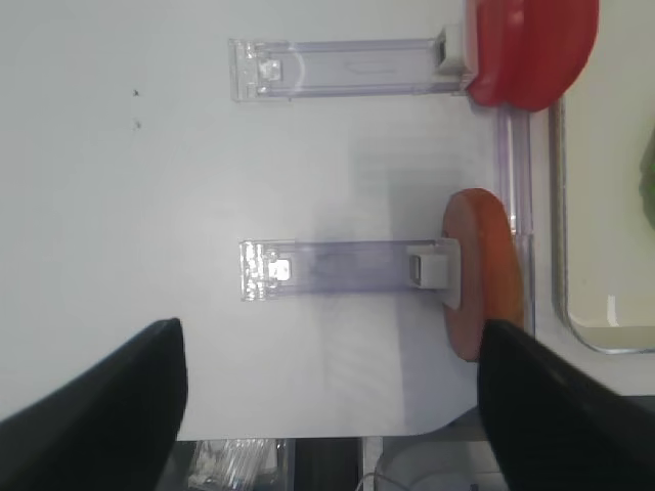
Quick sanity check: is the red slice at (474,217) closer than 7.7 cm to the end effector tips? no
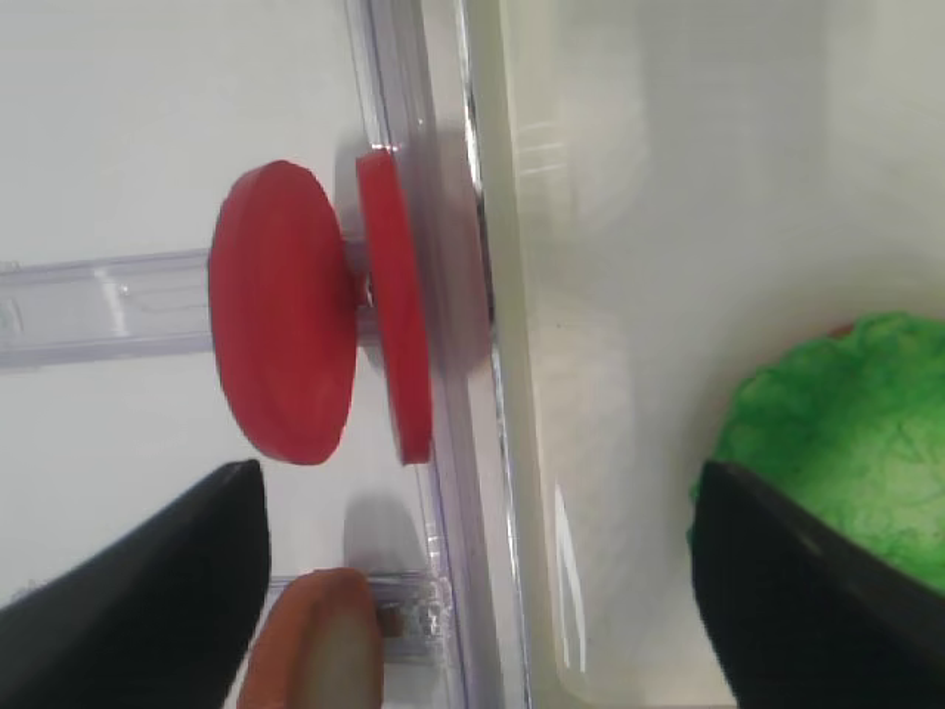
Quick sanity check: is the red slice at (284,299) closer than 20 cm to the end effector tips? yes
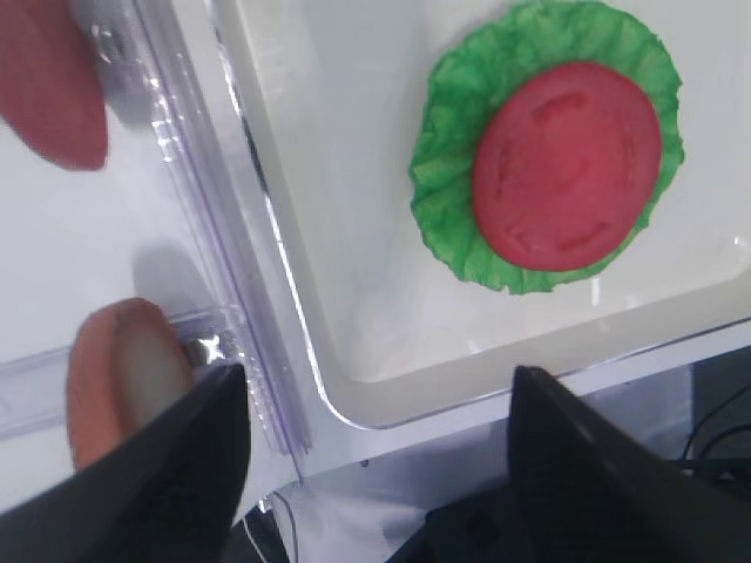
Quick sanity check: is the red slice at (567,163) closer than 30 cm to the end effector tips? yes
